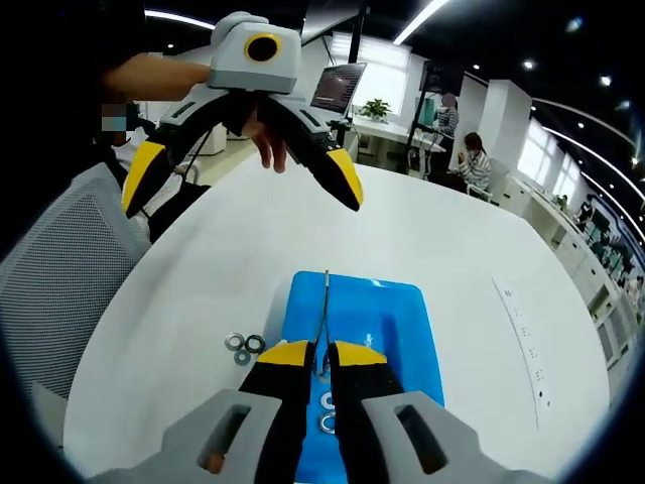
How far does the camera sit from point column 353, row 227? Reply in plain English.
35.5 cm.
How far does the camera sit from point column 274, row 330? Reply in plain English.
19.5 cm.
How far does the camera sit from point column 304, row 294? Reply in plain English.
19.5 cm.
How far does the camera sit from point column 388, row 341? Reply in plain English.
19.7 cm.
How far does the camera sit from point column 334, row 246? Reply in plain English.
30.9 cm.
